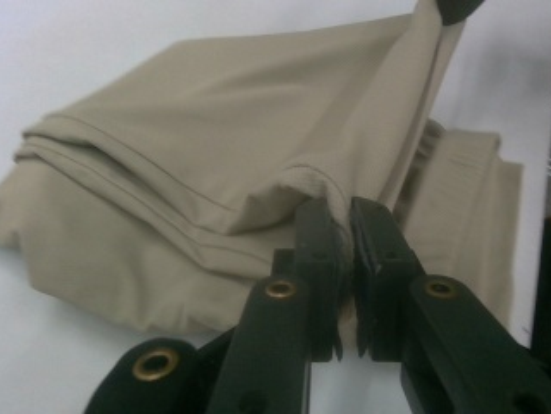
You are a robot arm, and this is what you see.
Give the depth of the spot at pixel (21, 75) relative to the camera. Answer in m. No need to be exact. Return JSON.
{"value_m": 0.26}
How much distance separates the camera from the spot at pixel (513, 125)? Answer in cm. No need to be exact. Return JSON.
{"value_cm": 25}
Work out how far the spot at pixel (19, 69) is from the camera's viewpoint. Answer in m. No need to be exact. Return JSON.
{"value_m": 0.26}
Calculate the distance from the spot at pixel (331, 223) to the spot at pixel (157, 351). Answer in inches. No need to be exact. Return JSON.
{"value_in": 2}
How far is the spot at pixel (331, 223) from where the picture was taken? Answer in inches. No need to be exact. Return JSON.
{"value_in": 4}
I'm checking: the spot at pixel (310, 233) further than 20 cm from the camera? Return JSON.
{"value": false}
